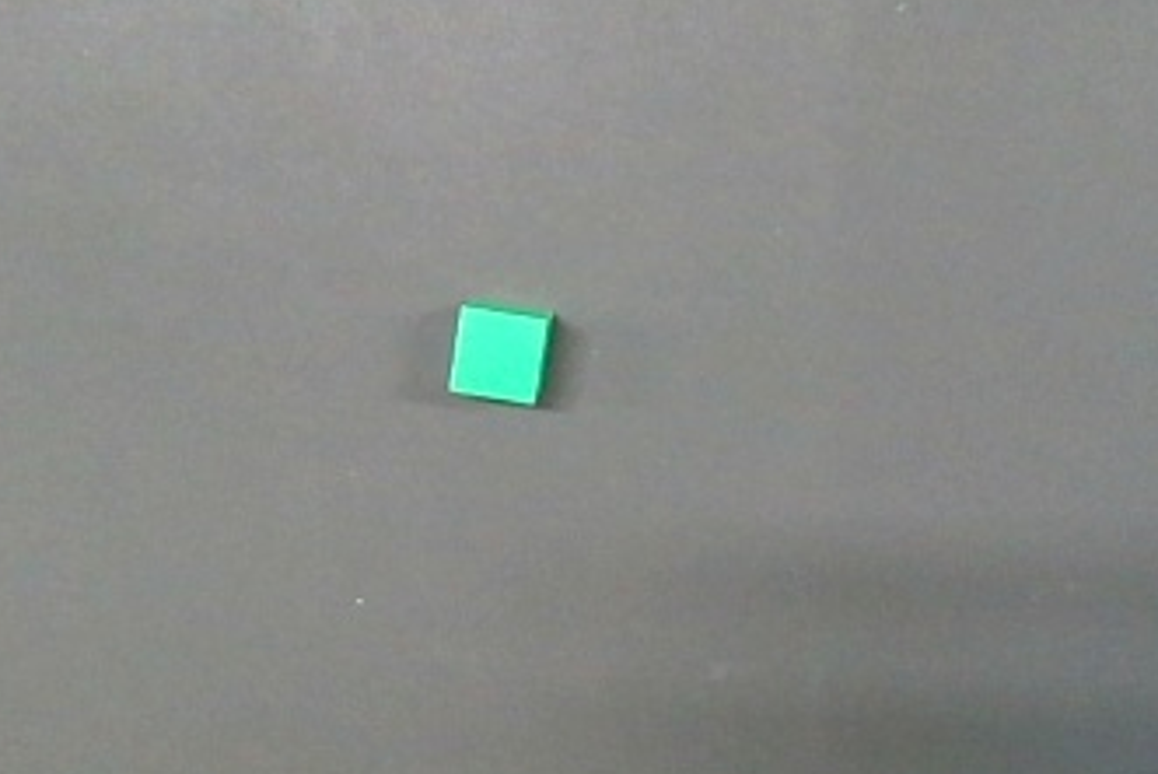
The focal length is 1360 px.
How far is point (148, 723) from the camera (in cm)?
60.6
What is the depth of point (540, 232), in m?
0.571
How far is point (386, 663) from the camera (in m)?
0.599
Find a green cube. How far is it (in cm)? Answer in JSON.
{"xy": [502, 344], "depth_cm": 54.7}
